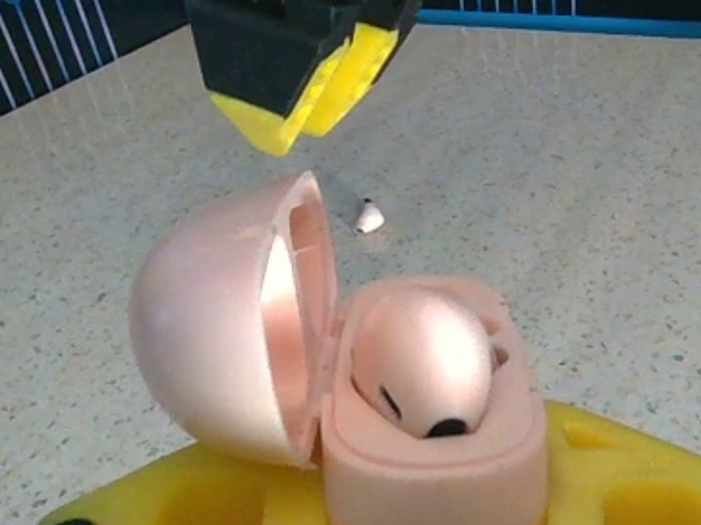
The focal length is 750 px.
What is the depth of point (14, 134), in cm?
56.8
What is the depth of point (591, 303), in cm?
32.1
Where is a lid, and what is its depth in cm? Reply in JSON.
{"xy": [236, 294], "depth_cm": 6.2}
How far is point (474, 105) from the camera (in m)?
0.512
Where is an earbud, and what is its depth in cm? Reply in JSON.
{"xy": [423, 361], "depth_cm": 6.5}
